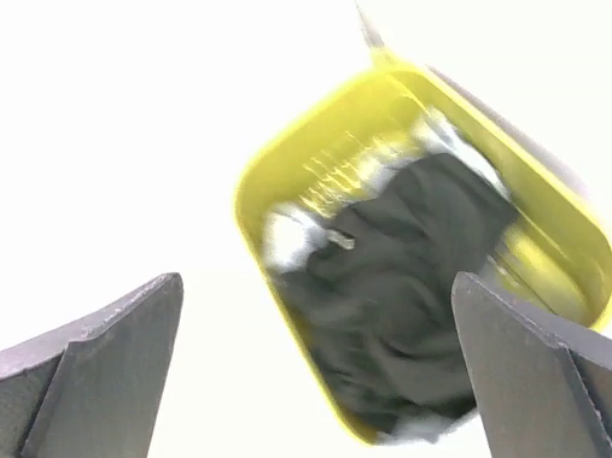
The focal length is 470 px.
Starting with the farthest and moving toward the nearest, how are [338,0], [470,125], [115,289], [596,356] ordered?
1. [115,289]
2. [338,0]
3. [470,125]
4. [596,356]

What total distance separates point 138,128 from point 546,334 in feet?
1.645

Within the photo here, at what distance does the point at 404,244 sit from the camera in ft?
1.346

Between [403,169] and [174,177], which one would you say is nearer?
[403,169]

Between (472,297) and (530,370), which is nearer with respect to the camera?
(530,370)

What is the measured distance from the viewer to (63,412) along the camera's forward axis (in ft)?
0.270

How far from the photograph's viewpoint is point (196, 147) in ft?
1.889

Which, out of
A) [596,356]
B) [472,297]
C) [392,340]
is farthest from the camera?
[392,340]

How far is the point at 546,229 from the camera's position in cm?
45.3

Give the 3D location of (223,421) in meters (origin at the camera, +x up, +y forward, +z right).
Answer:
(-0.251, 0.621, -0.107)

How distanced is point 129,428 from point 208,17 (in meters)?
0.449

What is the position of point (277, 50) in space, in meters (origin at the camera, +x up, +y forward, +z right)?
(0.206, 0.541, -0.033)

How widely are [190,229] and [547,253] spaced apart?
0.449 m

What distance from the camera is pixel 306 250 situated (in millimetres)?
481

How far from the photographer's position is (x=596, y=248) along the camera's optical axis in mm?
376

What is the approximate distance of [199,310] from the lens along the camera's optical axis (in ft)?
2.335

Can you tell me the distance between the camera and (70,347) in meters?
0.088

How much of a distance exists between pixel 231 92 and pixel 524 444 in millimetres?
512

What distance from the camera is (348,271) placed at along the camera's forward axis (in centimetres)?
42.1

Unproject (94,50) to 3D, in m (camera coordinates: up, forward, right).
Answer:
(0.166, 0.438, -0.195)

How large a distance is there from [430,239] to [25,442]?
36.9 centimetres

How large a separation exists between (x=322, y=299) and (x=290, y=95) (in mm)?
289

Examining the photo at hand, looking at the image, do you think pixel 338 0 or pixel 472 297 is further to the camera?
pixel 338 0
